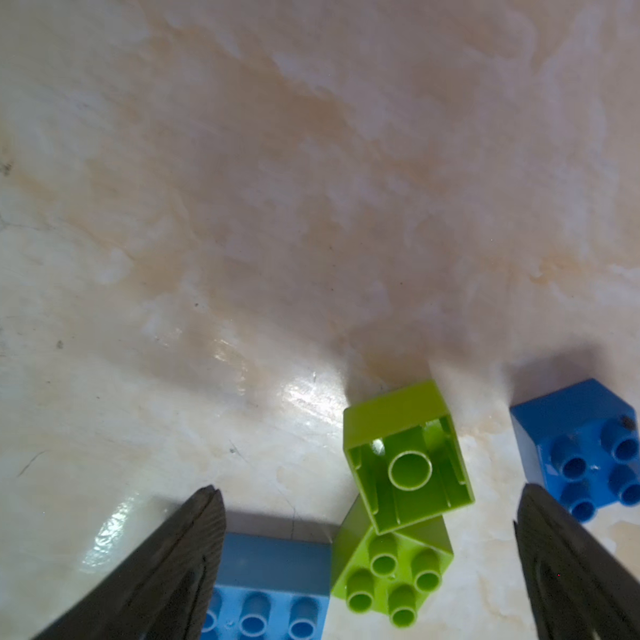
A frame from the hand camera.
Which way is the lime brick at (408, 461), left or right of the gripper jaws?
Going by the photo, right.

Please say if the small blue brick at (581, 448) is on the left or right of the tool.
That's right.

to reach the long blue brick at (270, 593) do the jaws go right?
no

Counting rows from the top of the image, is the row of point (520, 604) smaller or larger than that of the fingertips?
The row number is larger for point (520, 604).

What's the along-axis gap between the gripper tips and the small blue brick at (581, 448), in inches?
0.7 inches ahead.

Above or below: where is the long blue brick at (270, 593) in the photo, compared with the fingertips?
The long blue brick at (270, 593) appears below the fingertips in the photo.

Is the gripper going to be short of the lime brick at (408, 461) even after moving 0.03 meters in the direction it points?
no

